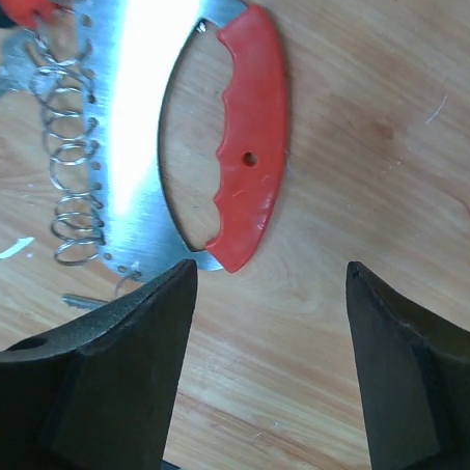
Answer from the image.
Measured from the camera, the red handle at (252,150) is 17.1 centimetres away.
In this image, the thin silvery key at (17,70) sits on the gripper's left.
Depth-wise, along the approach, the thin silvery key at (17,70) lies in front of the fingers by 8.0 centimetres.
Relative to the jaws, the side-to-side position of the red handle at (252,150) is 0.8 centimetres to the left.
